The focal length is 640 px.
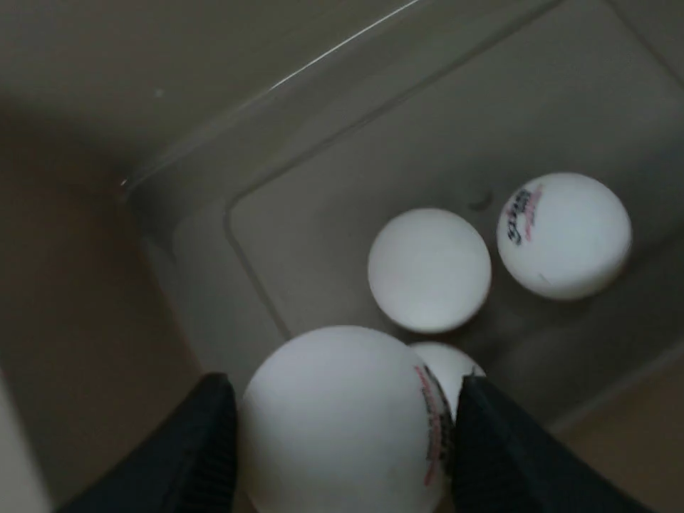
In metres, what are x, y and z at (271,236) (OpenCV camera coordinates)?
(-0.027, -0.008, 0.244)

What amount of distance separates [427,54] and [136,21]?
4.44 inches

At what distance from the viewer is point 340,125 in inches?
10.00

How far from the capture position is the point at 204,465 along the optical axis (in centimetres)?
8.7

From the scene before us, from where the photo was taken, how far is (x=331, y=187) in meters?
0.247

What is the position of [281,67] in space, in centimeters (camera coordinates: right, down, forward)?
(-2.4, -7.6, 25.9)

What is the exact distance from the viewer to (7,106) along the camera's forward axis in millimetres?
202

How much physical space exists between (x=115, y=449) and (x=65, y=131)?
11.6 cm

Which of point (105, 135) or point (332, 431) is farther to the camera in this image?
point (105, 135)

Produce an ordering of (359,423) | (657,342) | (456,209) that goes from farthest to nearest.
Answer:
1. (456,209)
2. (657,342)
3. (359,423)

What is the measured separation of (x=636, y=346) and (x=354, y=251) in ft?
0.333

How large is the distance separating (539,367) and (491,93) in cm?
10.6

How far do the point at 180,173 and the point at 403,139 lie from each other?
0.089m

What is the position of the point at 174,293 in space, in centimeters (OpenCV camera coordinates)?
(-6.3, 1.4, 24.1)

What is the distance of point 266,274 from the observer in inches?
9.46

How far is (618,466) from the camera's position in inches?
6.67

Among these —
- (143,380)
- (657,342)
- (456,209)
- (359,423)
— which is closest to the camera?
(359,423)

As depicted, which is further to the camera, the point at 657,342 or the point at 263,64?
the point at 263,64

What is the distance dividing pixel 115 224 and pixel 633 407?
7.44 inches

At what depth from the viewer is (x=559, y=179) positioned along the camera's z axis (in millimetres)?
201

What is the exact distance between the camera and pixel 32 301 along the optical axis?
17.2 centimetres

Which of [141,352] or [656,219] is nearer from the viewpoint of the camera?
[141,352]

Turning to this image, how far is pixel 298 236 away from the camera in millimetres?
243
